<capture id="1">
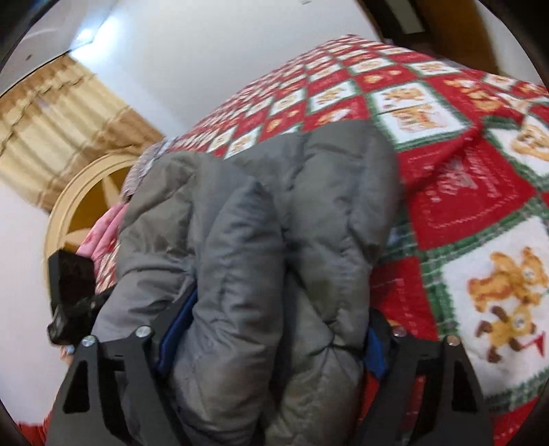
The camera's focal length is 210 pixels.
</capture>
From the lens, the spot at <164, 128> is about 193.4 cm away.
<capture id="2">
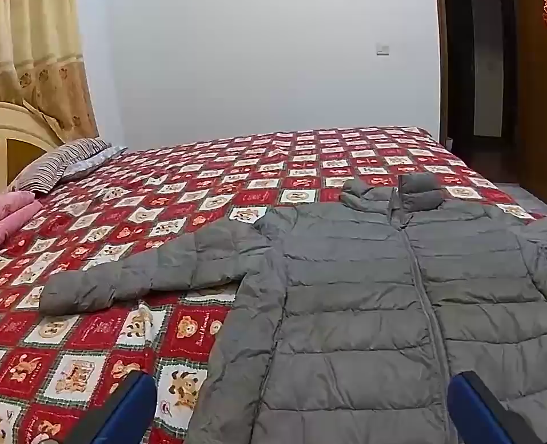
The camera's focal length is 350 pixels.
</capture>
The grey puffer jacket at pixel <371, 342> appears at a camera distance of 32.4 cm.
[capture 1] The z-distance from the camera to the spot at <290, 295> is 8.9 cm.
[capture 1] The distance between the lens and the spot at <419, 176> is 11.3 cm.
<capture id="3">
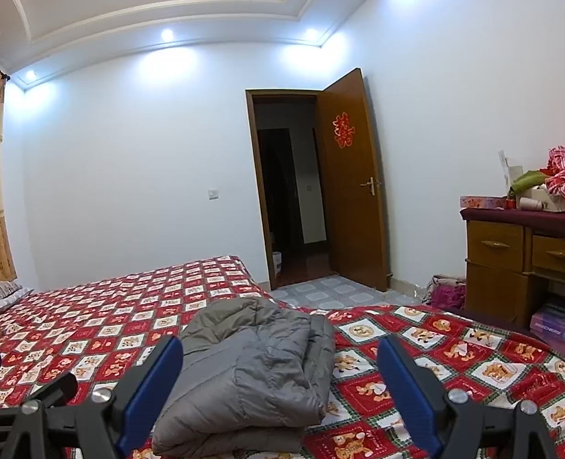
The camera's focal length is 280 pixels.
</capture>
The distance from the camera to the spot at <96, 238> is 219.2 cm.
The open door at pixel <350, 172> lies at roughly 250.0 cm from the camera.
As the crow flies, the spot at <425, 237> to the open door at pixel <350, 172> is 97.0 cm.
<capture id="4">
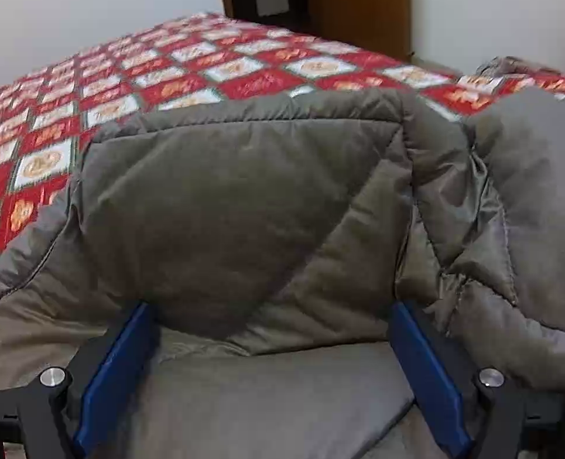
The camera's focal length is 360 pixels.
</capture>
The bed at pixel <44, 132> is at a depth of 50.0 cm.
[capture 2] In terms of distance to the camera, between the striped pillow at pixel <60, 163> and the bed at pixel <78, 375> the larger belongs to the striped pillow.
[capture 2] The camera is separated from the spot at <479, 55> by 323.8 cm.
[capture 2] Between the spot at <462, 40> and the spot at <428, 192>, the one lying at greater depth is the spot at <462, 40>.
